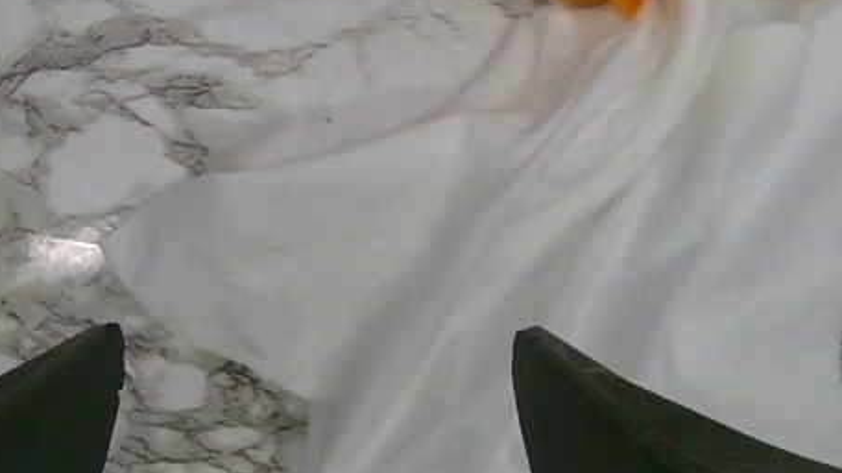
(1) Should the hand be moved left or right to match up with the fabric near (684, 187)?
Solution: right
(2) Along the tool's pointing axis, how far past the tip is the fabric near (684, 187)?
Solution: 130 mm
